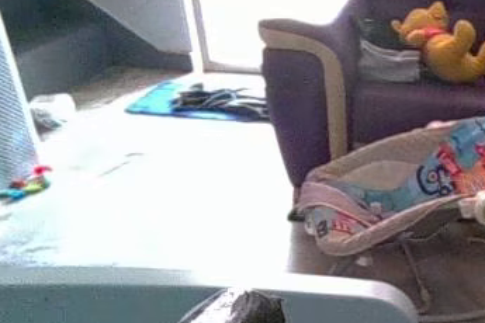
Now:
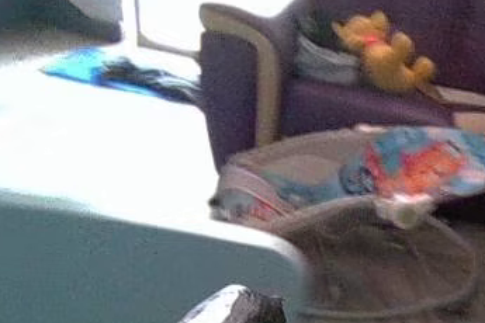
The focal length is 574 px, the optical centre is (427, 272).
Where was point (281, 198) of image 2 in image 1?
[362, 208]
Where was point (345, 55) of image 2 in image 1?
[407, 52]
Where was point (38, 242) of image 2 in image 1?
[143, 316]
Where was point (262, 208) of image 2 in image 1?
[345, 221]
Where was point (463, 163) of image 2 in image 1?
out of view
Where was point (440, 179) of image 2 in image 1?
out of view
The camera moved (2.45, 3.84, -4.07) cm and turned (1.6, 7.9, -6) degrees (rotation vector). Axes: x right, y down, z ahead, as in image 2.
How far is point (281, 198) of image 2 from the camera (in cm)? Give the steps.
Same point in image 1: (362, 208)
Lens distortion: small
Corrected for the turn = (362, 208) rotated by (-1.6, -7.9, 6) degrees = (287, 212)
Parallax in y = 212 - 198 = 14 px
Pixels from centre = 212 - 272 = -60 px
Depth = (focal length × move down - pixels from centre × move ahead) / parallax = (574 × 3.84 - (-60) × (-4.07)) / 14 = (2204.16 - 244.2) / 14 = 1959.96 / 14 = 140.0 cm
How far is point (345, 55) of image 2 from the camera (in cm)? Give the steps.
Same point in image 1: (407, 52)
Lens distortion: small
Corrected for the turn = (407, 52) rotated by (-1.6, -7.9, 6) degrees = (350, 63)
Parallax in y = 63 - 55 = 8 px, too small to triangulate
Depth by eye ≈ 165.1 cm
